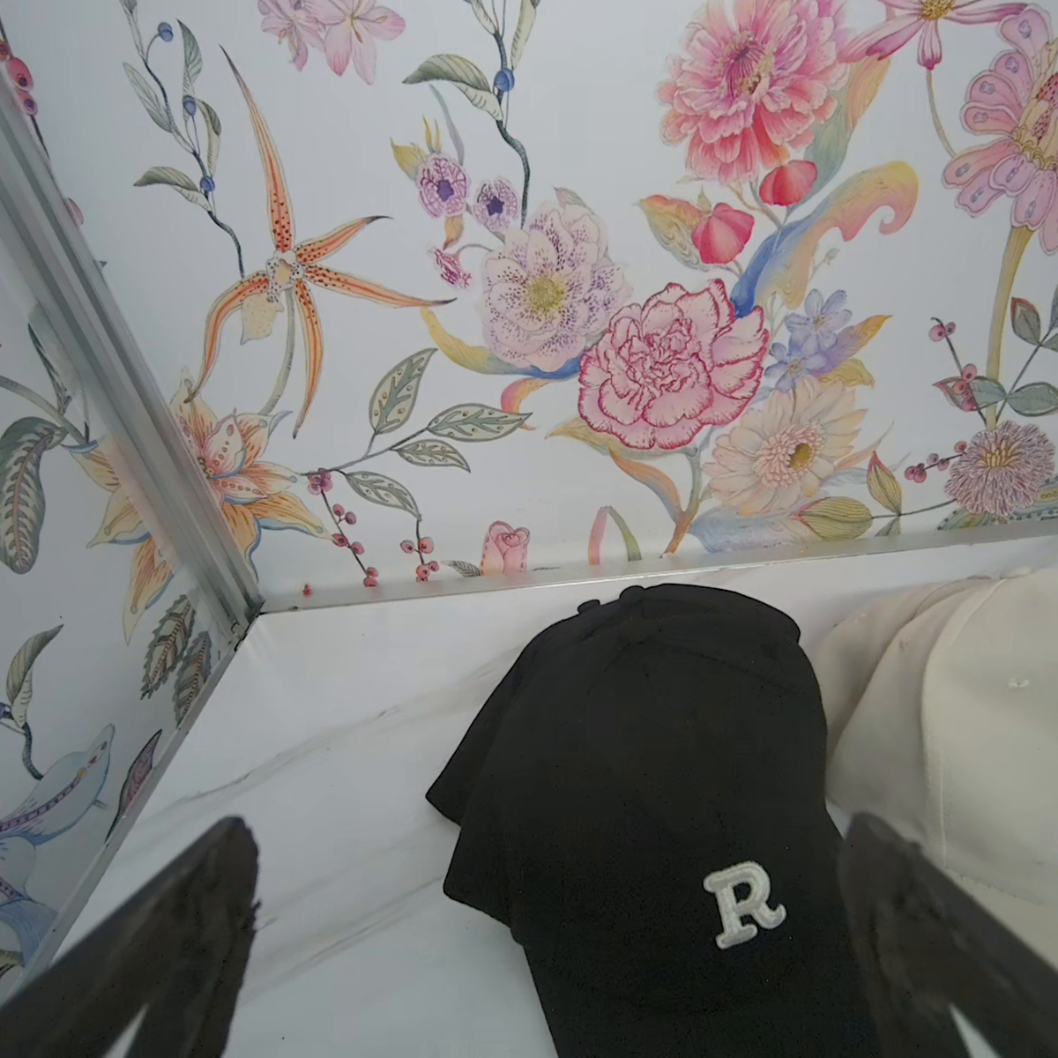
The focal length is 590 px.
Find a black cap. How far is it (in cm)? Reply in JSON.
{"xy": [632, 780], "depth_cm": 24.8}
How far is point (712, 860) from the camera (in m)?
0.237
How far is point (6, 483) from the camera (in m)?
0.404
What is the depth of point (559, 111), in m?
0.406
